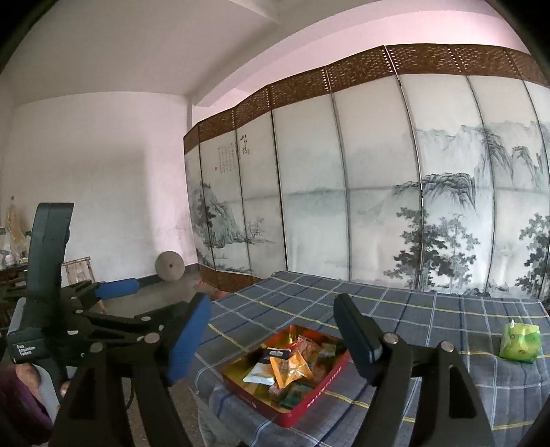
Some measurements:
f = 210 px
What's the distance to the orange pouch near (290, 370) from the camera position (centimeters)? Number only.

33.0

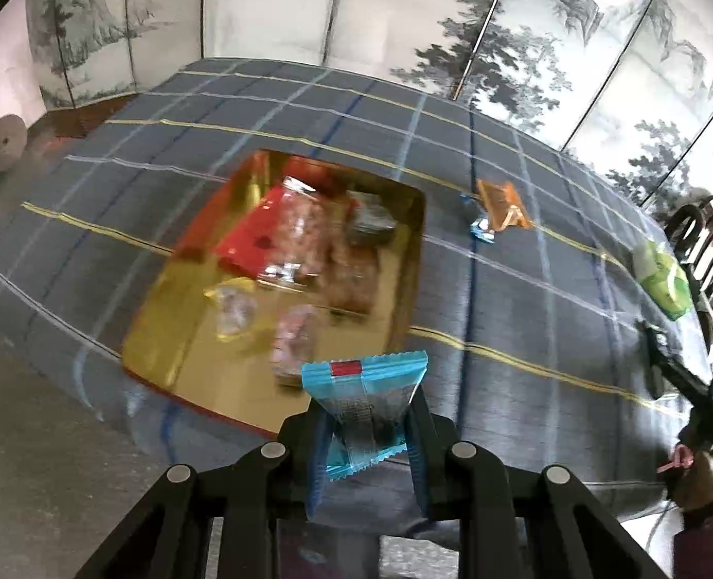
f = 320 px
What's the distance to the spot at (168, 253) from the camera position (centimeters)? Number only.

25.9

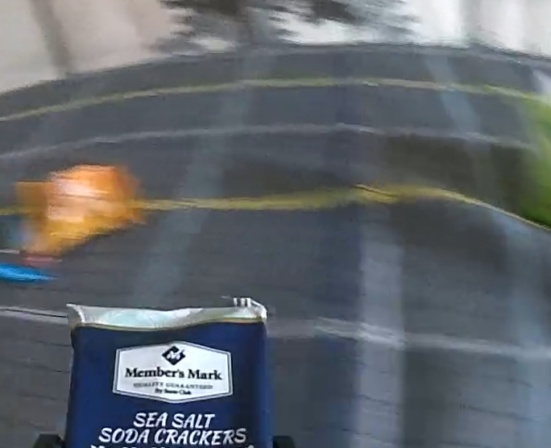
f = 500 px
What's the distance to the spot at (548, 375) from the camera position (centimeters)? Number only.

19.6

